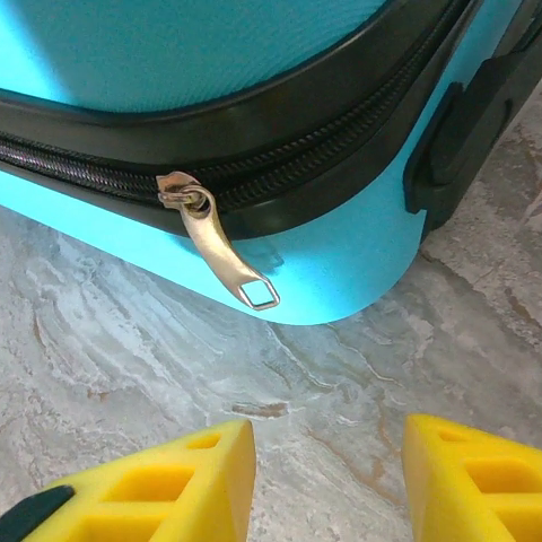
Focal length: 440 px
(1) Which direction, left or right, must x grow across the image so that the black side handle at <471, 119> gets a larger x than the zipper track at <239, 183>?
Solution: Right
(2) If this photo were rotated a quarter turn counterclockwise, would the zipper track at <239, 183> end up above or below the black side handle at <471, 119>?
Solution: Below
